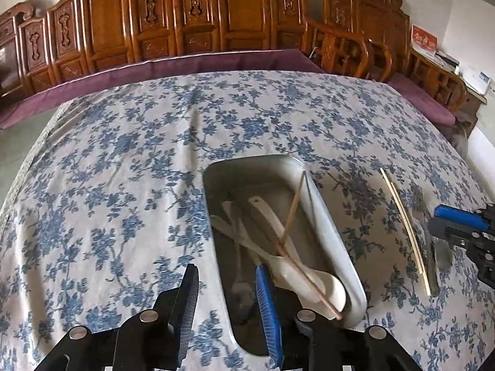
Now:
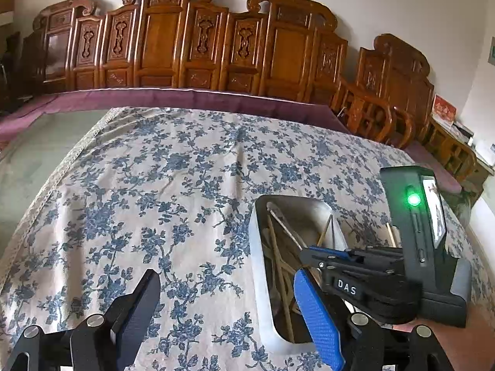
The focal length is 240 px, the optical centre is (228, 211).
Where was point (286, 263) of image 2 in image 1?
[252, 242]
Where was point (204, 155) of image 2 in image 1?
[154, 128]
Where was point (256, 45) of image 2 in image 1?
[208, 1]
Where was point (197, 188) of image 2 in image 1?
[147, 168]
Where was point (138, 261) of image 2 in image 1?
[91, 269]
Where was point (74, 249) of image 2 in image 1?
[32, 270]
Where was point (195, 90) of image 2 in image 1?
[152, 61]
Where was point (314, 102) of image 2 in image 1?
[282, 47]
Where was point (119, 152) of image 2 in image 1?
[68, 149]
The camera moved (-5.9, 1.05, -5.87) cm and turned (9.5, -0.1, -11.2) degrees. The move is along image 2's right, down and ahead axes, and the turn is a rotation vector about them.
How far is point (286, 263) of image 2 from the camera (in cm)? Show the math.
Match in image 1: (252, 242)
Lens distortion: small
Without the rotation = (252, 242) rotated by (-9.5, 0.1, 11.2) degrees = (243, 288)
Parallax in x = 243 - 286 = -43 px
Pixels from centre = 243 - 228 = 15 px
Depth = (focal length · move right - pixels from centre · move ahead) / parallax = (240 · (-5.9) - 15 · (-5.87)) / (-43) = (-1416 - (-88.05)) / (-43) = -1327.95 / (-43) = 30.9 cm
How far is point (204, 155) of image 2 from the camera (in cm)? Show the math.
Match in image 1: (154, 128)
Lens distortion: too large to triangulate
Depth by eye ≈ 48.1 cm
